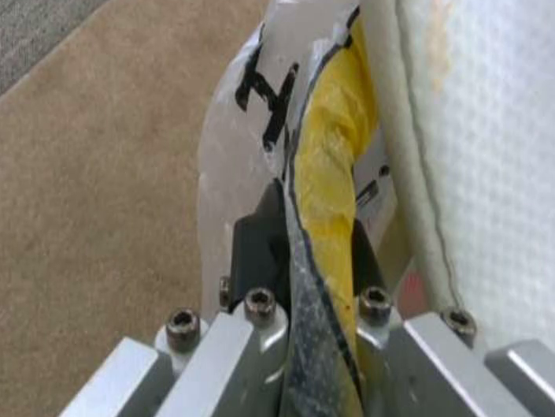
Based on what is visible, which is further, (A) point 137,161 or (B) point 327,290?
(A) point 137,161

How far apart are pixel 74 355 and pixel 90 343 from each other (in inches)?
0.68

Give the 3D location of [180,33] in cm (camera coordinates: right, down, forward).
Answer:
(-15.9, -21.6, 62.6)

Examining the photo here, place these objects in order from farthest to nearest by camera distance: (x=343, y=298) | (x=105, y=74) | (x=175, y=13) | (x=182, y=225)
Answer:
(x=175, y=13), (x=105, y=74), (x=182, y=225), (x=343, y=298)

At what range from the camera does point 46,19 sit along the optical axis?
22.14 inches

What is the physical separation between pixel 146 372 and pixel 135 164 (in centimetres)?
45.2

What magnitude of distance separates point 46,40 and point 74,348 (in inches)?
14.12

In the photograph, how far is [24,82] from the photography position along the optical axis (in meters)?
0.50

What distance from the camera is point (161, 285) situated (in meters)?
0.43

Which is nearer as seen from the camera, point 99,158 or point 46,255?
point 46,255

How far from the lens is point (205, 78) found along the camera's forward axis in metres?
0.60

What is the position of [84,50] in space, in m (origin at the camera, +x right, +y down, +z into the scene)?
(-0.285, -0.176, 0.555)

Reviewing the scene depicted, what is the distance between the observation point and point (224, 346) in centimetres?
8.2

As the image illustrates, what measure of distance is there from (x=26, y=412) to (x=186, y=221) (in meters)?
0.22

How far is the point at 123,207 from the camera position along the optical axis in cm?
46.3

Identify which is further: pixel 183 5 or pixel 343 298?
pixel 183 5

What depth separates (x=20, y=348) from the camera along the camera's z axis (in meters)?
0.37

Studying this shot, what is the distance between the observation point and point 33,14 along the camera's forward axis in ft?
1.84

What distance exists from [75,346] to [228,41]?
0.43 meters

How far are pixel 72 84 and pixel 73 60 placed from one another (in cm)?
3.9

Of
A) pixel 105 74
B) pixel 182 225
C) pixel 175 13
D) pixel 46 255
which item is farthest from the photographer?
pixel 175 13

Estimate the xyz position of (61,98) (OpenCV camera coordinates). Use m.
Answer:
(-0.293, -0.113, 0.507)

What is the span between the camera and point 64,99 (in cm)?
50.7
